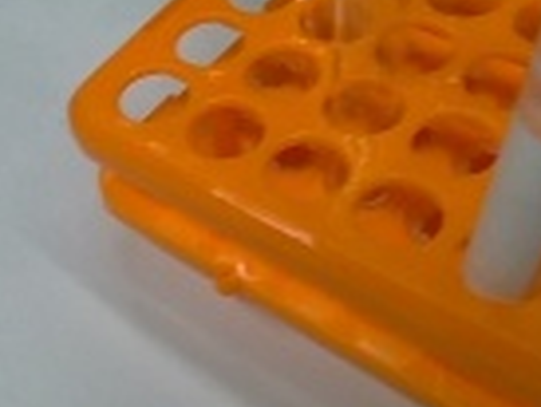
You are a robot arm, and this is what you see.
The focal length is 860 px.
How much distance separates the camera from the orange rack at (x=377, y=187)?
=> 7.5 in
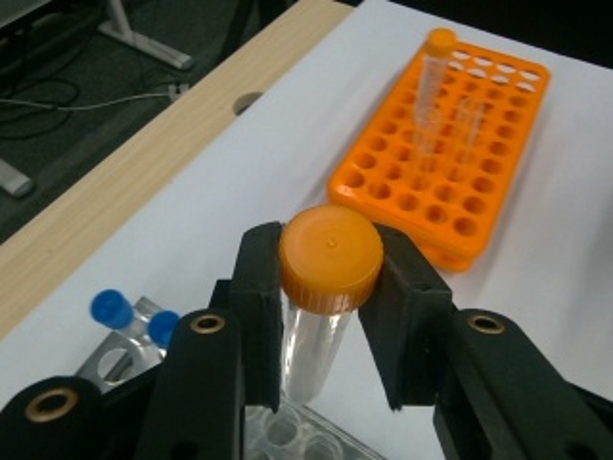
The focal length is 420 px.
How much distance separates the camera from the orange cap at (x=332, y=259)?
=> 3.4 in
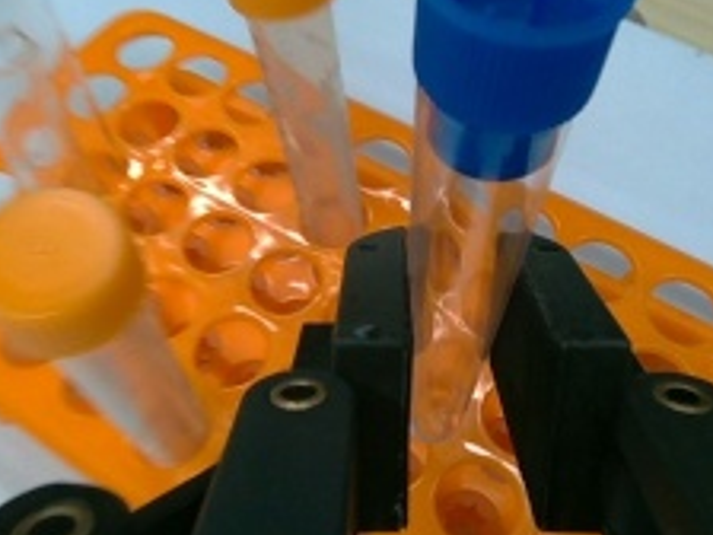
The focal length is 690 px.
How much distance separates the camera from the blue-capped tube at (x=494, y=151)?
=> 2.1 in
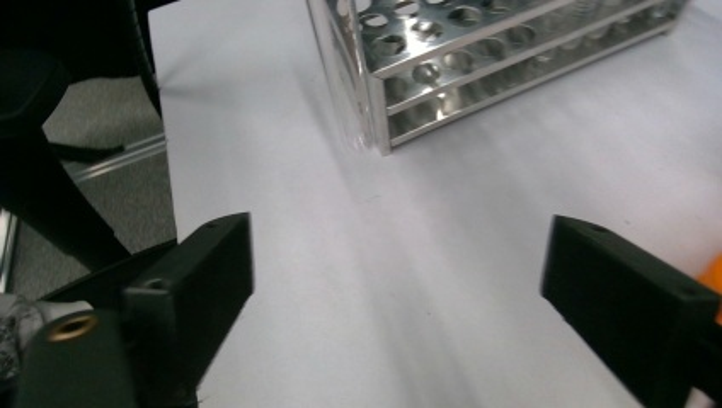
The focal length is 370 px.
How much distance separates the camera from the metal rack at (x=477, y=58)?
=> 9.3 in
